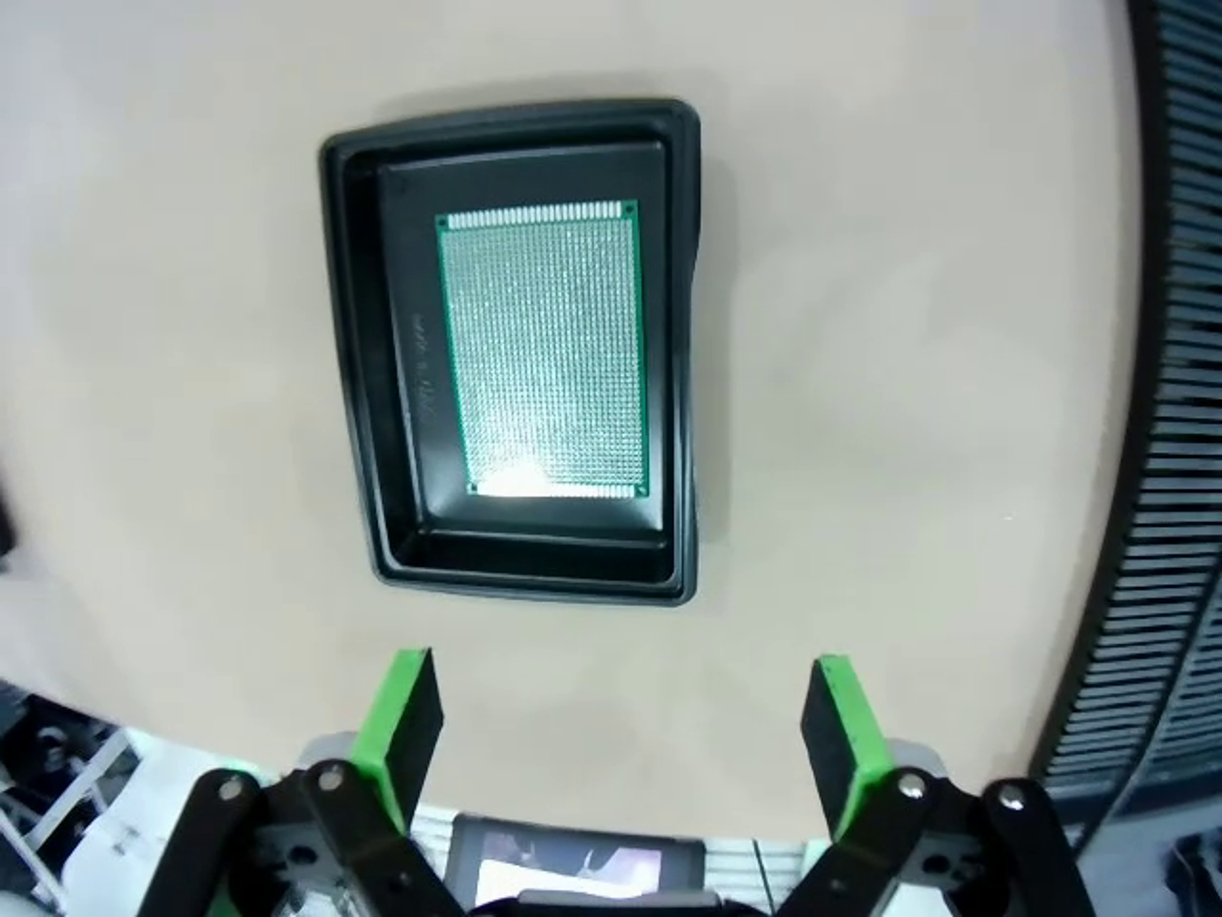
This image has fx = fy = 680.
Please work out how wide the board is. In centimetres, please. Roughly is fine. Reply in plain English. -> A grasp on the board requires a jaw opening of about 8 cm.
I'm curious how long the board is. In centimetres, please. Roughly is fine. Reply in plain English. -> Tip to tip, the board measures about 12 cm.
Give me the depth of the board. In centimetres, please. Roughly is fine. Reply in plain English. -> The board is at a depth of 27 cm.
